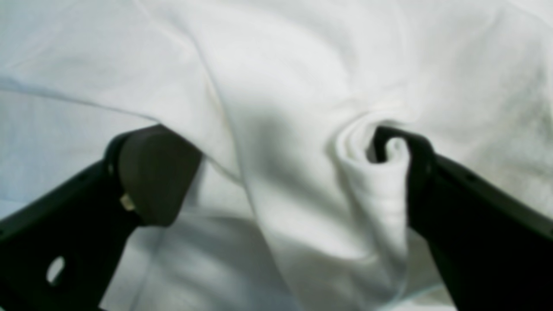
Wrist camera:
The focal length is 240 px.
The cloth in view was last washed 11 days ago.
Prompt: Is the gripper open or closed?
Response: The gripper is open, with its two dark fingers spread apart.

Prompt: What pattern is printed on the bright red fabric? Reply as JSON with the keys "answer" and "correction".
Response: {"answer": null, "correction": "The fabric is white, not bright red, and no printed pattern can be seen on it."}

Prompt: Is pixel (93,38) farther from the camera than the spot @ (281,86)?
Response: Yes.

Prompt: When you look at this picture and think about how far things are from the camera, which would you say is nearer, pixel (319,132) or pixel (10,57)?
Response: Pixel (319,132).

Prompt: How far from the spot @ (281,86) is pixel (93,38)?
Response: About 133 mm.

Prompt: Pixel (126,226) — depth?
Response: About 68 mm.

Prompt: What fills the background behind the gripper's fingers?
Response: Rumpled, folded cloth

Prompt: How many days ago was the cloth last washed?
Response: 11 days ago

